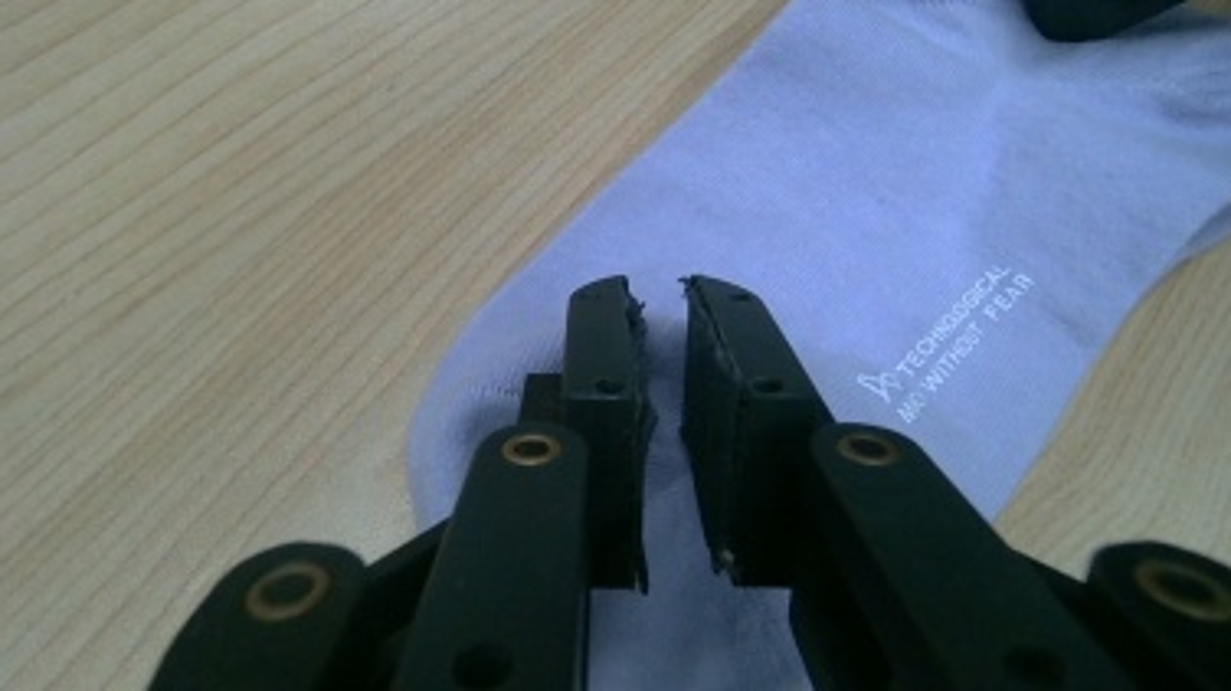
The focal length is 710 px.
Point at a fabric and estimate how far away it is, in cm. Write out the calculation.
Pixel: (944, 175)
Edges: (685, 119), (1037, 452)
Size in pixels = √((1037 − 685)² + (452 − 119)²) = 485 px
Real size ≈ 7.8 cm
Distance from the camera = focal length × real size / size in pixels = 710 × 7.8 / 485 = 11.4 cm
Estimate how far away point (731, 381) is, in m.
0.08
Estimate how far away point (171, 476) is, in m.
0.11
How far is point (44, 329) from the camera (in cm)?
12.3
